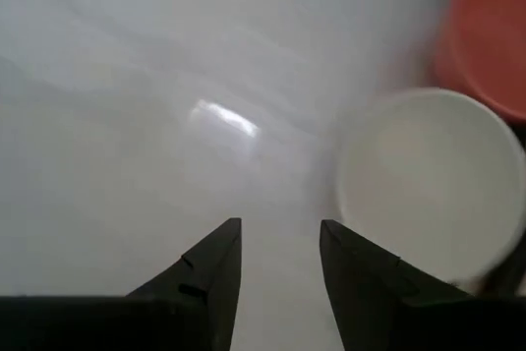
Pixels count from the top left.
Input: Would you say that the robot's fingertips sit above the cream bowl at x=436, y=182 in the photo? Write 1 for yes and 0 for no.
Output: 0
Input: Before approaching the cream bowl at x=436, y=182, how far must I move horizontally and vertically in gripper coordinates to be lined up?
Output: 16.3 cm right, 4.9 cm down
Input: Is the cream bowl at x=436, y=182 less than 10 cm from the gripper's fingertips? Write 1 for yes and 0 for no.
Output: 0
